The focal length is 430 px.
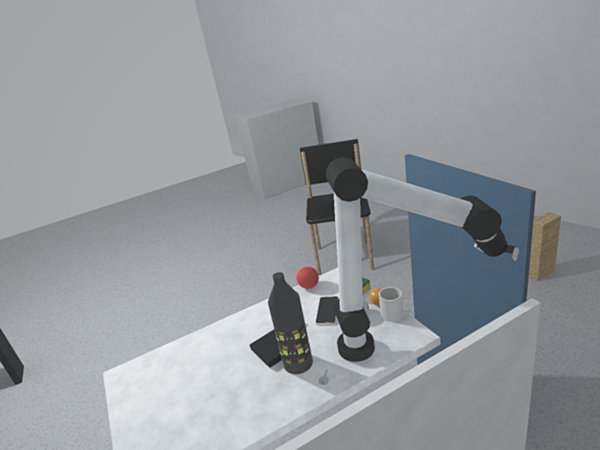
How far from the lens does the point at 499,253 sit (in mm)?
1122

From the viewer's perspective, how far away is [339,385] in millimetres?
1153

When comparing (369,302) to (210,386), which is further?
(369,302)

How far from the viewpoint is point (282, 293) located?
1112mm

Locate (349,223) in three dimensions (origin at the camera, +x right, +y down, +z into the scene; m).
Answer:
(0.122, -0.005, 1.043)

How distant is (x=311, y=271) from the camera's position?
1541 mm

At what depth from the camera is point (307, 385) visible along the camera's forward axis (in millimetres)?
1172

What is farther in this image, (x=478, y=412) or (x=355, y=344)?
(x=355, y=344)

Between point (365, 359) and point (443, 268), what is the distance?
0.636m

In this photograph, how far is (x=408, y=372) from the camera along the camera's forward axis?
2.576ft

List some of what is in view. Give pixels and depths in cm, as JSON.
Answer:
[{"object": "mug", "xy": [394, 306], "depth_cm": 131.3}, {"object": "phone", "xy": [326, 311], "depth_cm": 142.7}, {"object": "bottle", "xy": [289, 326], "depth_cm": 113.7}]

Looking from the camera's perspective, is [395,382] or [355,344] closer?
[395,382]

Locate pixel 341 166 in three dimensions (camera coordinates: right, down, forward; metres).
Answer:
(0.097, -0.137, 0.993)

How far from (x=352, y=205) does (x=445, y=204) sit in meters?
0.220

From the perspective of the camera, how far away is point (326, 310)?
1.434 metres

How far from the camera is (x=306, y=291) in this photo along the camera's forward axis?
1562mm

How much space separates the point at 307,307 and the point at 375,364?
353 millimetres

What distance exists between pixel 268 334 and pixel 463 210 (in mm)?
705
